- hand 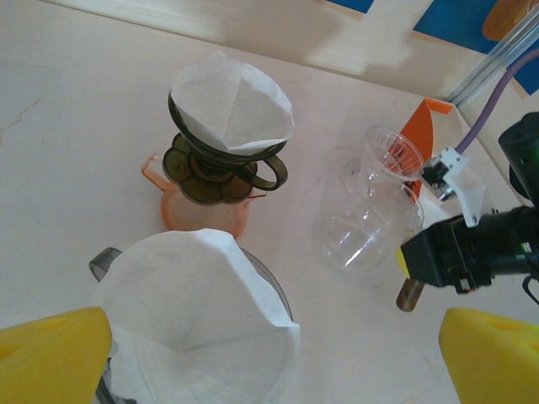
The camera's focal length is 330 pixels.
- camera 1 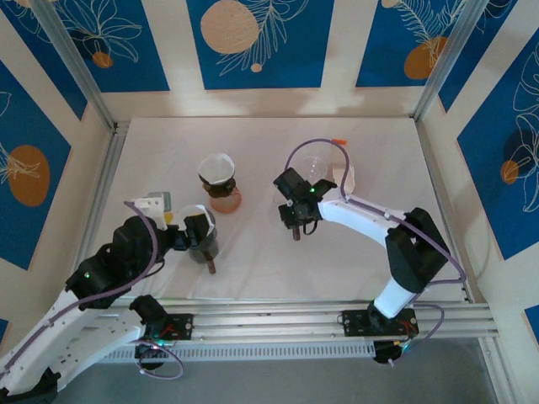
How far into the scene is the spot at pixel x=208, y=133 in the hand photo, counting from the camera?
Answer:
It's about 254 mm away.
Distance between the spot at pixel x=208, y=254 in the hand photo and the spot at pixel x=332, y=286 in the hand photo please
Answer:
Straight line: 268 mm.
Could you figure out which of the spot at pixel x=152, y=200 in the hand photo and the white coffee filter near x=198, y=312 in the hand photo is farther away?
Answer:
Probably the spot at pixel x=152, y=200 in the hand photo.
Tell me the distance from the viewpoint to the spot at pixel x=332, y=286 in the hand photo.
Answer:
Approximately 421 mm.
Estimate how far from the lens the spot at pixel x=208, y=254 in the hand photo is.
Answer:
Roughly 191 mm from the viewpoint.
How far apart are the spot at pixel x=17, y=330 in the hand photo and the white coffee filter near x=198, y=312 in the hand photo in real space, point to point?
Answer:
They're about 127 mm apart.
